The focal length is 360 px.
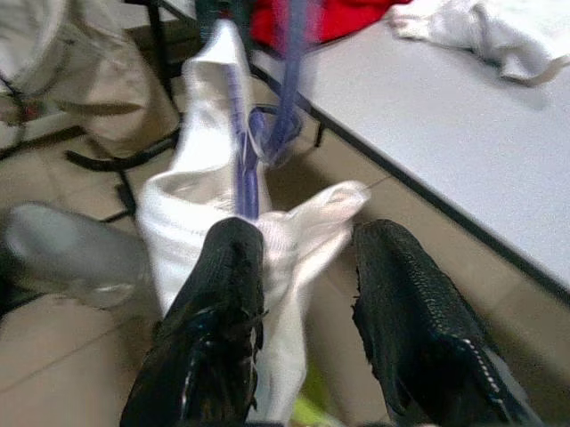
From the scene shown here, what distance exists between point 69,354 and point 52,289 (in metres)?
0.70

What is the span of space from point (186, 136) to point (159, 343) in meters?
0.14

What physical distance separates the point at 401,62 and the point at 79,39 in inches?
22.16

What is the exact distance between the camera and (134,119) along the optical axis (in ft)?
2.62

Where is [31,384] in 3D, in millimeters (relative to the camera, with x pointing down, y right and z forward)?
(435, -614, 871)

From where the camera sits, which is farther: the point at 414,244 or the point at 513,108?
the point at 513,108

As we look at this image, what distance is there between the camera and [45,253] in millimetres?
344

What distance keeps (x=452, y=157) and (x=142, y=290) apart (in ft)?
1.22

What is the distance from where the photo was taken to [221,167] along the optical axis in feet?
0.48

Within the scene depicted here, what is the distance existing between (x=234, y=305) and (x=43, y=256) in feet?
1.17

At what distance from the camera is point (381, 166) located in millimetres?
334

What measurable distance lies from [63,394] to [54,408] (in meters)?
0.03

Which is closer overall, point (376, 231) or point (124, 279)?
point (376, 231)

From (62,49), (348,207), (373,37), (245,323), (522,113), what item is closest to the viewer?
(245,323)

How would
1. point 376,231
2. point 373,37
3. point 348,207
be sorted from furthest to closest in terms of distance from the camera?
point 373,37
point 348,207
point 376,231

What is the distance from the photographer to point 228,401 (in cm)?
6.5

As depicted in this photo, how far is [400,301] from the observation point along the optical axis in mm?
67

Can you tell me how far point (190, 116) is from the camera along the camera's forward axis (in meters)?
0.19

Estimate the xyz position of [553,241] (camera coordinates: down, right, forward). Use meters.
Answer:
(0.024, 0.200, 0.256)

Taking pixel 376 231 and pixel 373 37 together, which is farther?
pixel 373 37

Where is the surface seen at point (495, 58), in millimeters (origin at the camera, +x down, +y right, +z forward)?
(-193, 275, 447)

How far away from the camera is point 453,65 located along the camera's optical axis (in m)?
0.45

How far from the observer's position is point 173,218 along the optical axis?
0.12 m
